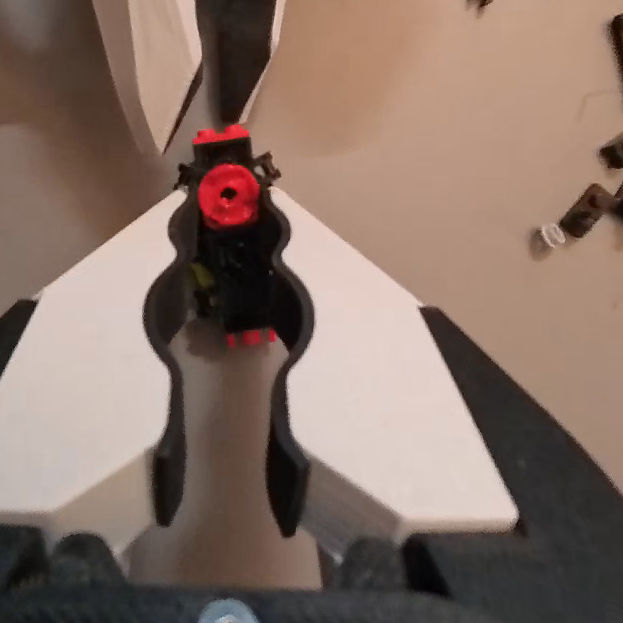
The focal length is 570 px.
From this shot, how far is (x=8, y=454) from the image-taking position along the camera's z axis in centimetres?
6.8

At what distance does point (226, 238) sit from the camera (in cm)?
15.3

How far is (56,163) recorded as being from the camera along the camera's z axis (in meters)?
0.16

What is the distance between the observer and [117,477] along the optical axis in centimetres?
6.7

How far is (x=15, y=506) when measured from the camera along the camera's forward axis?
6.3 centimetres

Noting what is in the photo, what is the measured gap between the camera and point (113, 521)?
0.228 ft

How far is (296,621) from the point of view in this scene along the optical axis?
5.5 centimetres

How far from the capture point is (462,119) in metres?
0.18
